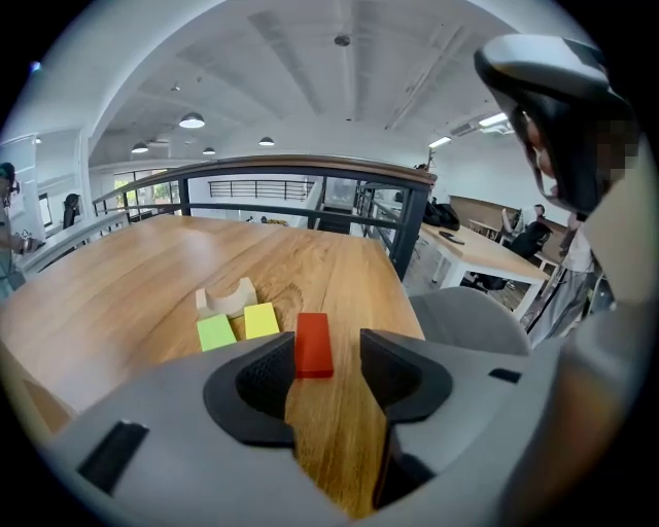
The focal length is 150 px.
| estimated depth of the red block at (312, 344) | 115 mm |
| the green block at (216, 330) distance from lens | 114 mm |
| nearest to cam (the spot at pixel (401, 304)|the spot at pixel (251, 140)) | The spot at pixel (401, 304) |
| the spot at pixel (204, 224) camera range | 417 mm |
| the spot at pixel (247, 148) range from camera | 4570 mm |
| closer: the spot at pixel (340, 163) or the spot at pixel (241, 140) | The spot at pixel (340, 163) |
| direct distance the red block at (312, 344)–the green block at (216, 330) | 87 mm |
